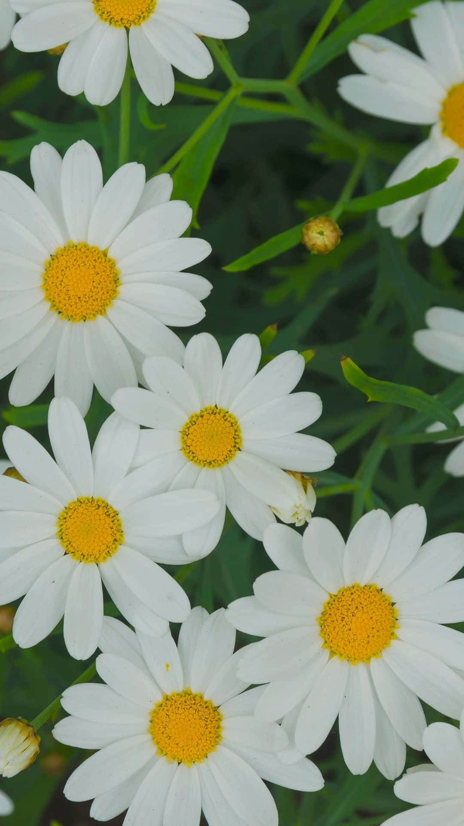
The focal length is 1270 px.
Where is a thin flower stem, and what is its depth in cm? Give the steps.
Location: (125, 116)
Endpoints: (121, 165), (127, 55)
Span in pixels = √((127 − 121)² + (165 − 55)²) = 110 px
Physical span ≈ 2.3 cm
Distance from the camera = focal length × physical span ÷ span in pixels = 1270 × 2.3 ÷ 110 = 26.6 cm
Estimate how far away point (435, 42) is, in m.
0.299
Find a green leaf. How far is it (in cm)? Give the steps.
Location: (201, 161)
Endpoints: (182, 200), (233, 99)
Span in pixels = √((233 − 182)² + (200 − 99)²) = 113 px
Physical span ≈ 2.5 cm
Distance from the camera = focal length × physical span ÷ span in pixels = 1270 × 2.5 ÷ 113 = 28.1 cm
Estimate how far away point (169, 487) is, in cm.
26.6
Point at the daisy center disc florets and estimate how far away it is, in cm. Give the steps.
Location: (358, 623)
Endpoints: (331, 653), (383, 593)
Span in pixels = √((383 − 331)² + (653 − 593)²) = 79 px
Physical span ≈ 1.6 cm
Distance from the camera = focal length × physical span ÷ span in pixels = 1270 × 1.6 ÷ 79 = 25.7 cm
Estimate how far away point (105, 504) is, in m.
0.265
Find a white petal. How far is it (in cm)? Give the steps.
Location: (358, 720)
Endpoints: (358, 773), (360, 662)
Span in pixels = √((360 − 358)² + (773 − 662)²) = 111 px
Physical span ≈ 2.3 cm
Distance from the camera = focal length × physical span ÷ span in pixels = 1270 × 2.3 ÷ 111 = 26.3 cm
